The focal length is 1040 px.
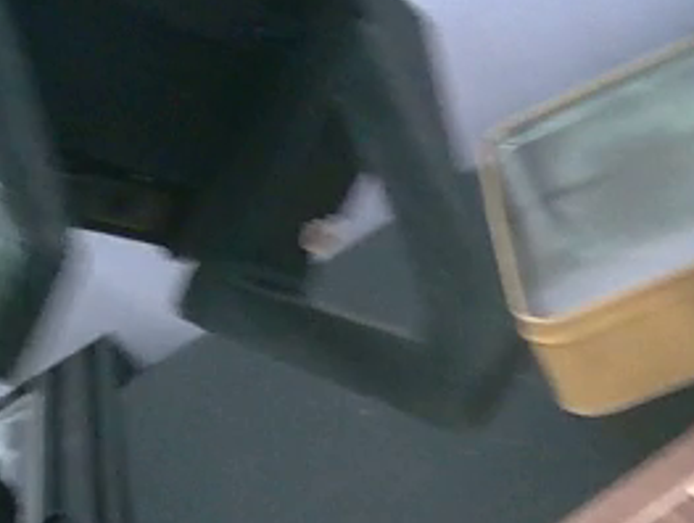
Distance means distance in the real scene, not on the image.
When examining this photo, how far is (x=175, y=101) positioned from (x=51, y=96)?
0.87 inches

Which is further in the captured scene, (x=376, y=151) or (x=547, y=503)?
(x=547, y=503)

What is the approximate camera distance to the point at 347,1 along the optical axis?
0.170 m

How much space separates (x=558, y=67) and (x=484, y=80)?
55 mm

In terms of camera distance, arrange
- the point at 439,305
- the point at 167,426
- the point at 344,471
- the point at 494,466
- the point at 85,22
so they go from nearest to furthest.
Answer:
the point at 439,305, the point at 85,22, the point at 494,466, the point at 344,471, the point at 167,426

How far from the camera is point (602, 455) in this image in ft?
1.397

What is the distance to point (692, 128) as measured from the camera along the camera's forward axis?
0.568 meters

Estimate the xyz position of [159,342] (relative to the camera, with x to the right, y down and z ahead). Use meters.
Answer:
(-0.135, 0.059, 0.754)

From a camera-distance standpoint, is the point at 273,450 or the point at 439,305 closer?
the point at 439,305

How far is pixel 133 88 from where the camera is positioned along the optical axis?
6.94 inches

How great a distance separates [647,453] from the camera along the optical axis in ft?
1.363

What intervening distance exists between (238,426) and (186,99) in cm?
41.6

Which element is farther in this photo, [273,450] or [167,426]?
[167,426]

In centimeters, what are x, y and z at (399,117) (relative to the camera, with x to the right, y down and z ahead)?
(0.8, -2.0, 15.4)

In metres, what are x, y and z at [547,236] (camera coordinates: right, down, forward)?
(0.111, -0.013, 0.577)

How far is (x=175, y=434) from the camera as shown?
0.605 meters

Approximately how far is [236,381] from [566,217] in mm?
215

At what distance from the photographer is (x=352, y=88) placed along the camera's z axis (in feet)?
0.536

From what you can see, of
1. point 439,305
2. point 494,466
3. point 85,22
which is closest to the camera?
point 439,305

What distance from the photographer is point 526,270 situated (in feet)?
1.789

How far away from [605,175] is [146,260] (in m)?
0.322

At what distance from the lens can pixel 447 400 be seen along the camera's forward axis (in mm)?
136

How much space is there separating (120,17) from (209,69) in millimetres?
20
